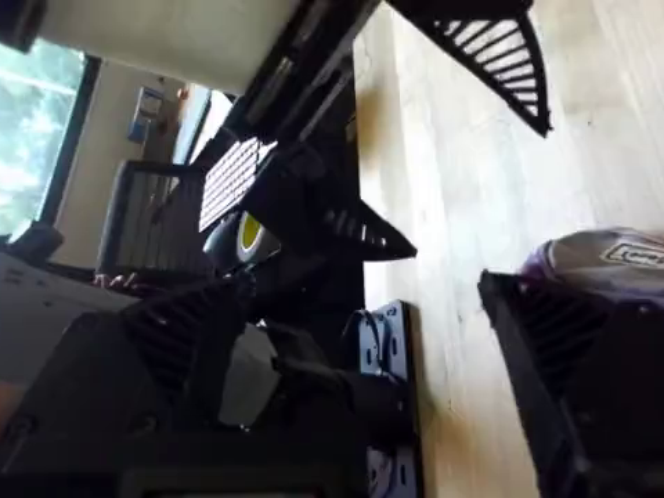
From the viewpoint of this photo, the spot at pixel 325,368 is 16 inches away.
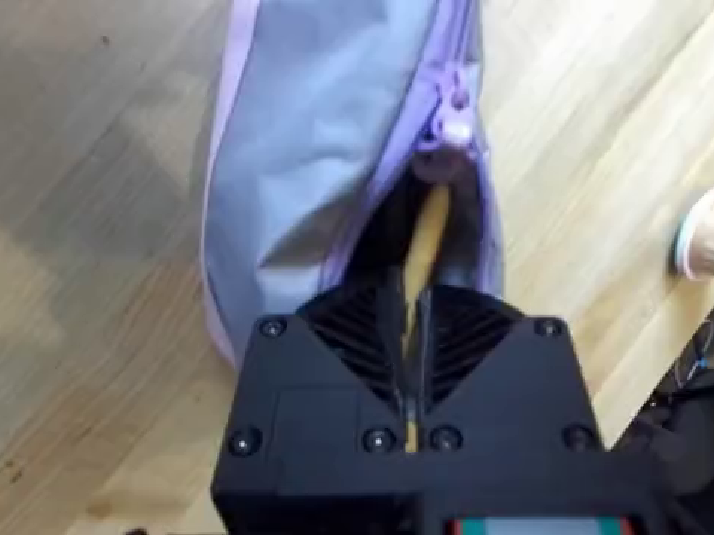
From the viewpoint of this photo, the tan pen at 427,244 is 7 inches away.
